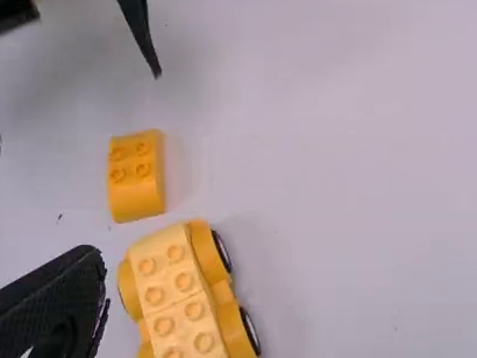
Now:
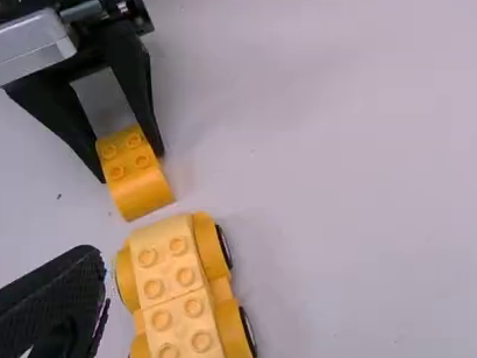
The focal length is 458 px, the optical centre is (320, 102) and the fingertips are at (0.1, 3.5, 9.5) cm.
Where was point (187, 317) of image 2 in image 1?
[189, 320]
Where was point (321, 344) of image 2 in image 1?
[322, 338]
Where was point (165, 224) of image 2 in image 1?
[163, 233]
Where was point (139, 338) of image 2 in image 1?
[144, 346]
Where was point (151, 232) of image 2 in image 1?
[149, 242]
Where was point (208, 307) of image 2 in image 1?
[209, 310]
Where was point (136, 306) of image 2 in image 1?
[139, 314]
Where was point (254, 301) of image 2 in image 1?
[254, 302]
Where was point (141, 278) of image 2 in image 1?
[142, 286]
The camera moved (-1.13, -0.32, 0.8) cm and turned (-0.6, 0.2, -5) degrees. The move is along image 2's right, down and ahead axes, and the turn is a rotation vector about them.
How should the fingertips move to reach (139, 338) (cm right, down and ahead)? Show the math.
Match in image 1: (144, 346)
Lens distortion: small
Corrected for the turn = (144, 346) rotated by (0.6, -0.2, 5) degrees = (123, 324)
Disparity in x = 123 - 139 = -16 px
Pixels from centre = 123 - 320 = -197 px
Depth = (focal length * move right - pixels from centre * move ahead) / disparity = (458 * (-1.13) - (-197) * 0.8) / (-16) = (-517.54 - (-157.6)) / (-16) = -359.94 / (-16) = 22.5 cm
Right of the camera ≈ -9.0 cm
Down from the camera ≈ 11.7 cm
From the fingertips = (right, down, depth) - fingertips = (-9.0, 11.7, 22.5) - (0.1, 3.5, 9.5) = (-9.1, 8.2, 13.0) cm
Between the fingers? no
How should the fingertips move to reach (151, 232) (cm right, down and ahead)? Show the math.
Match in image 1: (149, 242)
Lens distortion: small
Corrected for the turn = (149, 242) rotated by (0.6, -0.2, 5) degrees = (136, 222)
Disparity in x = 136 - 151 = -15 px
Pixels from centre = 136 - 320 = -184 px
Depth = (focal length * move right - pixels from centre * move ahead) / disparity = (458 * (-1.13) - (-184) * 0.8) / (-15) = (-517.54 - (-147.2)) / (-15) = -370.34 / (-15) = 24.7 cm
Right of the camera = (x - centre x) * depth / focal length = (151 - 320) * 24.7 / 458 = -9.1 cm
Down from the camera = (y - centre y) * depth / focal length = (232 - 102) * 24.7 / 458 = 7.0 cm
From the fingertips = (right, down, depth) - fingertips = (-9.1, 7.0, 24.7) - (0.1, 3.5, 9.5) = (-9.2, 3.5, 15.2) cm
Between the fingers? no
